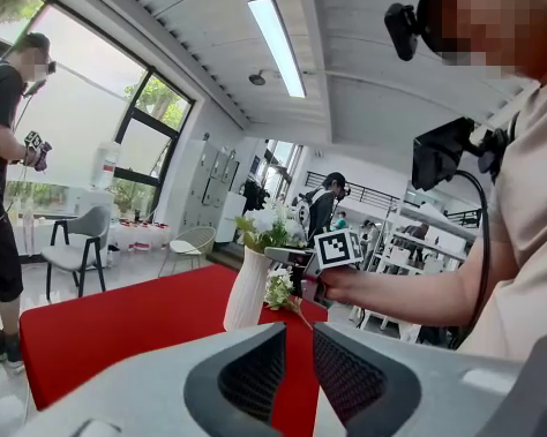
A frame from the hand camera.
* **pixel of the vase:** (x=245, y=288)
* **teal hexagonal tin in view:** False
